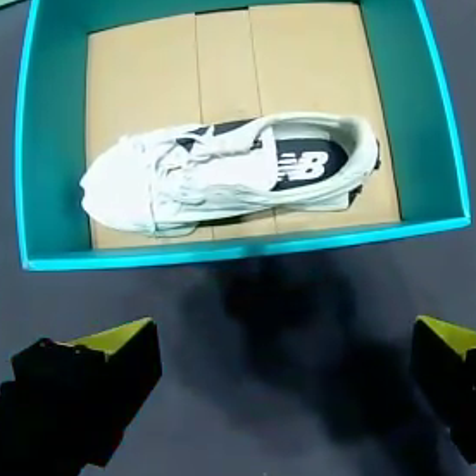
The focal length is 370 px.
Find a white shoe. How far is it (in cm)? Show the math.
Location: (225, 175)
Opposite edges: (223, 129), (236, 216)
Size in pixels = √((236 - 223)² + (216 - 129)²) = 88 px
True size ≈ 7.4 cm
Depth = focal length × true size / size in pixels = 370 × 7.4 / 88 = 31.1 cm
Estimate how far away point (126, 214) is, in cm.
31.3
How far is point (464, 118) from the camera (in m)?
0.432
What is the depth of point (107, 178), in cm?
31.4
